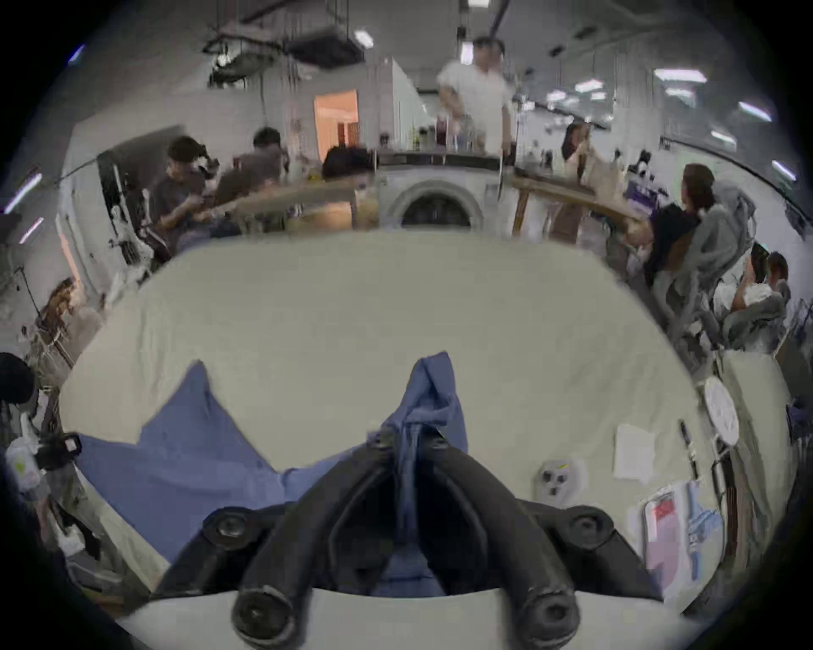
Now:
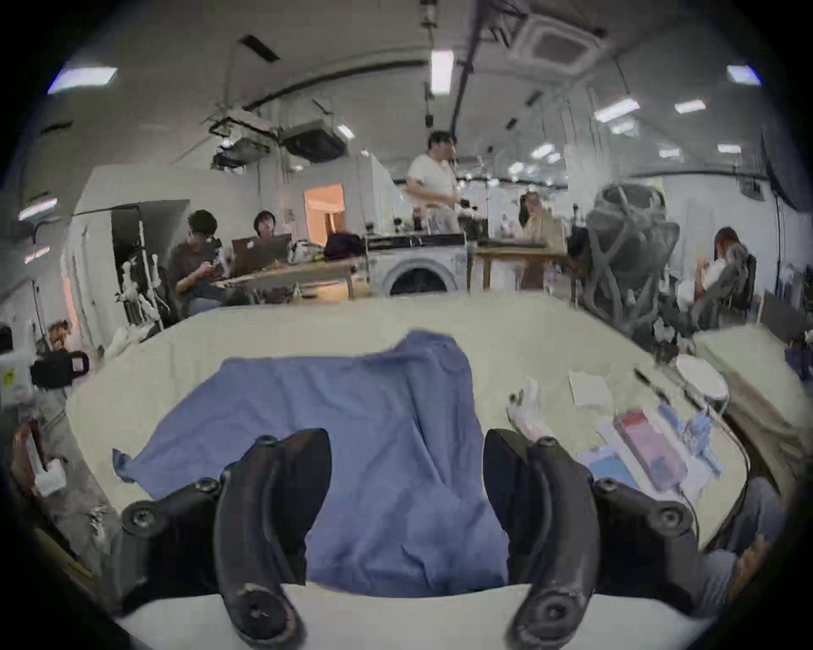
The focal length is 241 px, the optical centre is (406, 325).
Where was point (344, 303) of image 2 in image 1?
[345, 238]
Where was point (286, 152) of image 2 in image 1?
[293, 60]
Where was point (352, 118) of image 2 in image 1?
[371, 24]
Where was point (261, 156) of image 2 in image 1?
[264, 67]
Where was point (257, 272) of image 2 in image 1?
[245, 197]
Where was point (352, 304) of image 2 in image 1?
[353, 243]
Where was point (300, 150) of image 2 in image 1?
[309, 57]
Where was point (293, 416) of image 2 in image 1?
[252, 456]
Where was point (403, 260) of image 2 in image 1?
[421, 182]
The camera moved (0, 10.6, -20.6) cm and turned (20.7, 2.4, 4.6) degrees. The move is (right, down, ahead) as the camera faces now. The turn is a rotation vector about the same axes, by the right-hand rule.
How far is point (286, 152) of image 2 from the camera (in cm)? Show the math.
Match in image 1: (293, 60)
Lens distortion: too large to triangulate
Depth ≈ 484.3 cm
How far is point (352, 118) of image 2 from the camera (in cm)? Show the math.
Match in image 1: (371, 24)
Lens distortion: too large to triangulate
Depth ≈ 553.4 cm
